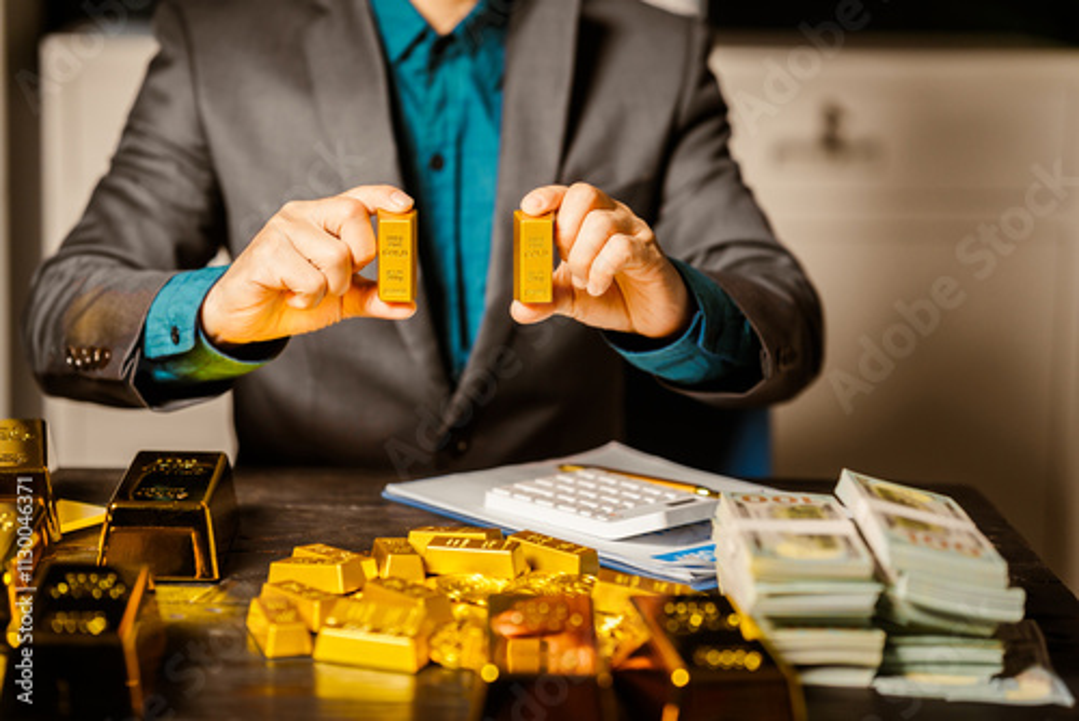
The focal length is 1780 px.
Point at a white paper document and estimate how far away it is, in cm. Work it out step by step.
Location: (629, 551)
Edges: (387, 486), (711, 534)
Apparent span = sqrt((711 - 387)**2 + (534 - 486)**2) = 328 px
Real span ~ 24.4 cm
Depth = focal length * real span / apparent span = 1780 * 24.4 / 328 = 132.4 cm
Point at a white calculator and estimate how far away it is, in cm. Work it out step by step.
Location: (598, 504)
Edges: (486, 497), (713, 510)
Apparent span = sqrt((713 - 486)**2 + (510 - 497)**2) = 227 px
Real span ~ 17.6 cm
Depth = focal length * real span / apparent span = 1780 * 17.6 / 227 = 138.0 cm
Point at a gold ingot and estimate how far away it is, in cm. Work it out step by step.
Location: (173, 517)
Edges: (102, 564), (231, 473)
Apparent span = sqrt((231 - 102)**2 + (564 - 473)**2) = 158 px
Real span ~ 11.1 cm
Depth = focal length * real span / apparent span = 1780 * 11.1 / 158 = 125.1 cm
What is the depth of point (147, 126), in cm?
201.8
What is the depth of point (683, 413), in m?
1.966
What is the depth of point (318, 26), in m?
1.983
